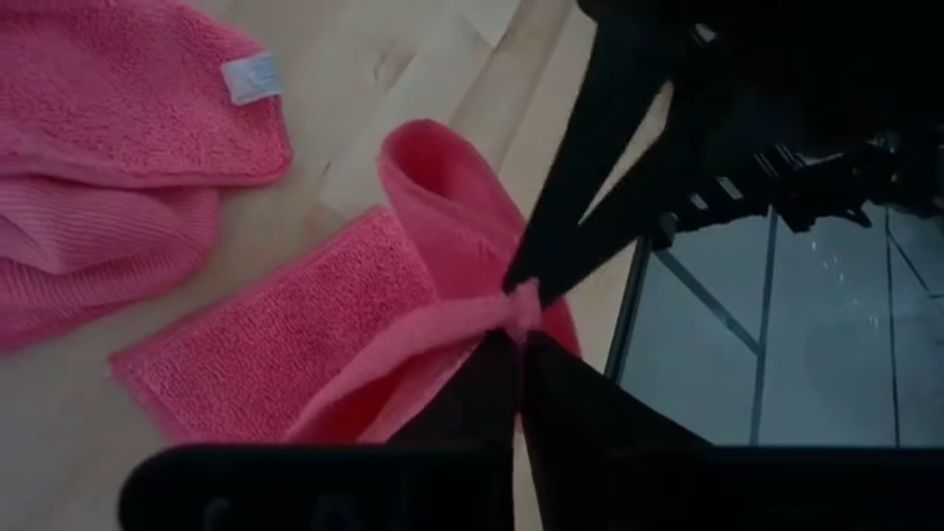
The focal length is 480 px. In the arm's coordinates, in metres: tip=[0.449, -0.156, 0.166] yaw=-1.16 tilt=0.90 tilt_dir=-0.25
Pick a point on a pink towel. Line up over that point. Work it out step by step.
Pink towel: at (518, 309)
Going straight down, the gripper lands at: (301, 389)
Error right in the image ≈ -0.006 m, ignoring height (the point only appears right of the landing spot because of the viewpoint)
Error up in the image ≈ 0.008 m
Image right, in the arm's axes = (cos(yaw), sin(yaw)) = (cos(-1.16), sin(-1.16)) = (0.399, -0.917)
Image up, in the arm's axes = (-sin(yaw), cos(yaw)) = (0.917, 0.399)
Move = error right × image right + error up × image up = -0.006 × (0.399, -0.917) + 0.008 × (0.917, 0.399) = (0.005, 0.009) m
New position = tip + move = (0.449, -0.156) + (0.005, 0.009) = (0.454, -0.147) m
Length of the move = √(0.005² + 0.009²) = 0.010 m
Lined up to begin with (within 0.02 m)? 0.010 < 0.02, so yes
